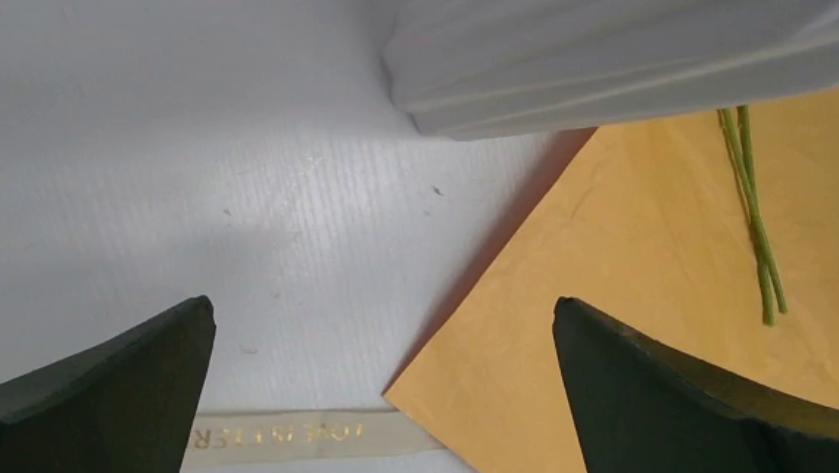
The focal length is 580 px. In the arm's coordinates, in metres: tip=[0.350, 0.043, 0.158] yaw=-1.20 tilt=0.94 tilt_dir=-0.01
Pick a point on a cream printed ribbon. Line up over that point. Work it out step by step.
Cream printed ribbon: pixel (242, 438)
Spot straight below the gripper: (252, 272)
Offset right in the picture ~ -0.006 m
Offset up in the picture ~ -0.080 m
Picture right, in the arm's axes = (cos(yaw), sin(yaw)) = (cos(-1.20), sin(-1.20)) = (0.362, -0.932)
Picture up, in the arm's axes = (-sin(yaw), cos(yaw)) = (0.932, 0.362)
Move = offset right * picture right + offset up * picture up = -0.006 * (0.362, -0.932) + (-0.080) * (0.932, 0.362) = (-0.077, -0.023) m
Goal = tip + move = (0.350, 0.043) + (-0.077, -0.023) = (0.273, 0.020) m
Length of the move = sqrt((-0.077)**2 + (-0.023)**2) = 0.080 m
Lined up already (within 0.02 m)? 0.080 >= 0.02, so no
